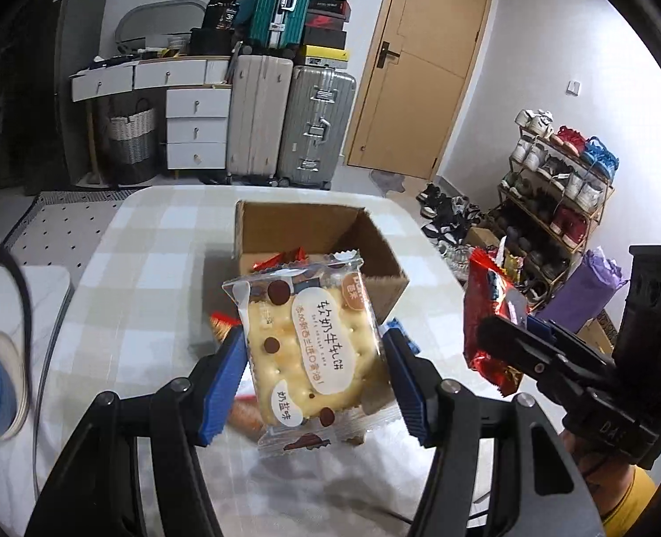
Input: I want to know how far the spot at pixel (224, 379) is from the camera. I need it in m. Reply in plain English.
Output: I'd say 0.09 meters.
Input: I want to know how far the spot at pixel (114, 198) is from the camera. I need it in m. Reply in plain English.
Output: I'd say 1.40 meters.
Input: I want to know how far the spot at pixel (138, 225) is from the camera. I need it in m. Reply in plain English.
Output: I'd say 0.48 meters.
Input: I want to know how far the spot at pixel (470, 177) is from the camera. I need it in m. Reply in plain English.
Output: I'd say 2.51 meters.
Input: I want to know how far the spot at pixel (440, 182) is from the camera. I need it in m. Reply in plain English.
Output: I'd say 2.89 meters.
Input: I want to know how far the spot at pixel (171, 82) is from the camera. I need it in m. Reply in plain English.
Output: I'd say 1.18 meters.
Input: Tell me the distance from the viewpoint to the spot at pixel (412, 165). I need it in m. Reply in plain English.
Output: Somewhere near 2.82 meters.
